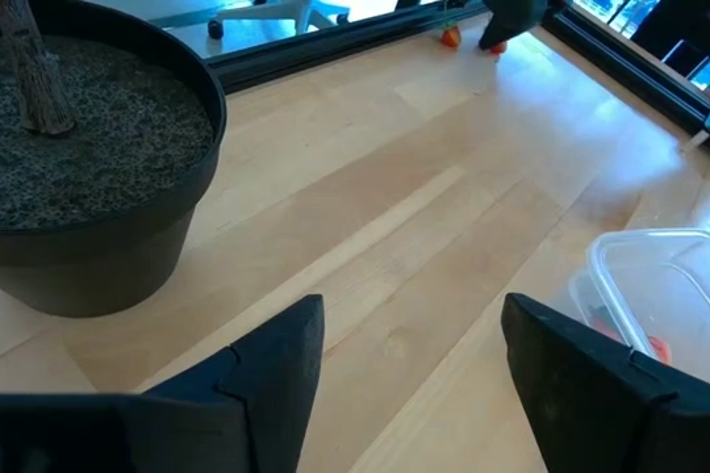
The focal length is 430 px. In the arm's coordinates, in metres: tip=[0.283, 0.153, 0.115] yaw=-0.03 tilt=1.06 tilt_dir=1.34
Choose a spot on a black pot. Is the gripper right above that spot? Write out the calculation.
Black pot: at (80, 270)
Going straight down, the gripper lands at: (297, 440)
Gap right in the picture: about -0.097 m
Gap up in the picture: about 0.034 m
Picture right, in the arm's axes = (cos(yaw), sin(yaw)) = (cos(-0.03), sin(-0.03)) = (1.000, -0.030)
Picture up, in the arm's axes = (-sin(yaw), cos(yaw)) = (0.030, 1.000)
Move = gap right * picture right + gap up * picture up = -0.097 * (1.000, -0.030) + 0.034 * (0.030, 1.000) = (-0.096, 0.037) m
Target = tip + move = (0.283, 0.153) + (-0.096, 0.037) = (0.187, 0.190) m
Distance to move = sqrt((-0.096)^2 + 0.037^2) = 0.103 m
Lined up (within 0.02 m)? 0.103 >= 0.02, so no
